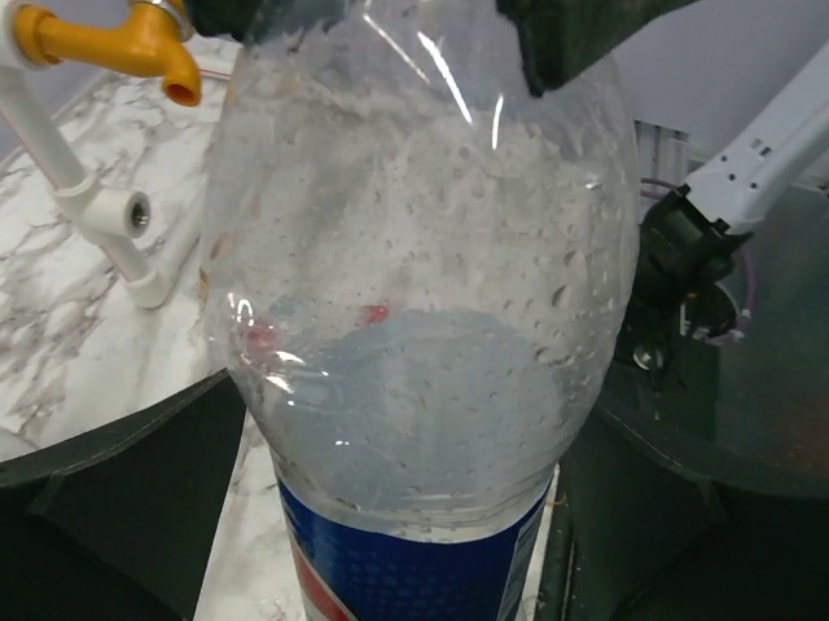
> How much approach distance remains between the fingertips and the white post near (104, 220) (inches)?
About 8.8 inches.
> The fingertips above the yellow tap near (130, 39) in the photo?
No.
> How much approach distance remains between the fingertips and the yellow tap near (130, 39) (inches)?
About 8.1 inches.
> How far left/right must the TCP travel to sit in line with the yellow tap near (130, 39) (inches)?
Left 5.8 inches.
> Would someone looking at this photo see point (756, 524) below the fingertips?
Yes.
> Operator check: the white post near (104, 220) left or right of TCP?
Left.
